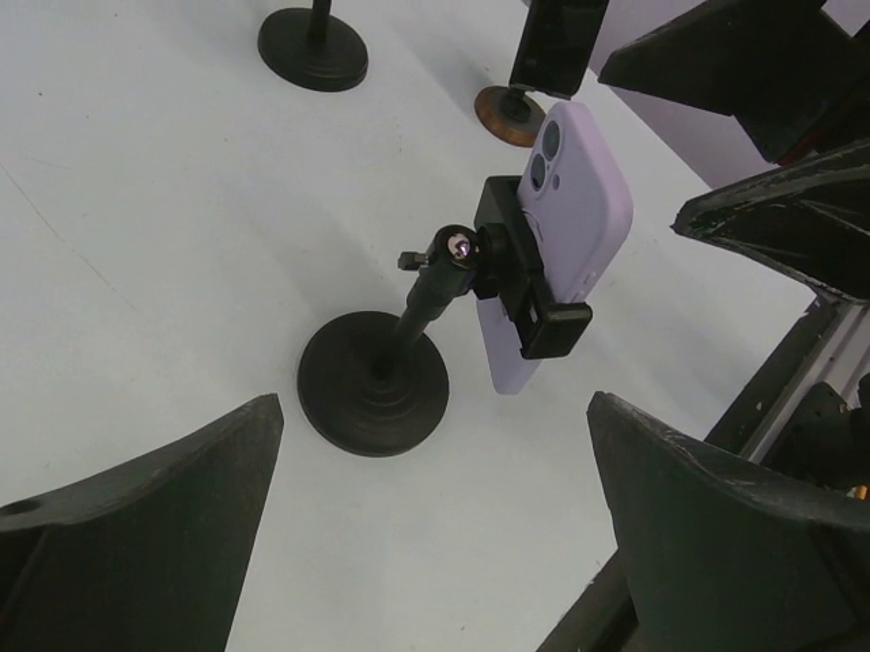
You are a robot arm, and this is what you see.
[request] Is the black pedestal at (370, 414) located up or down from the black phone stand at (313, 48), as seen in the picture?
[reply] down
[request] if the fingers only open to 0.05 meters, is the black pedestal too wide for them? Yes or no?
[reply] yes
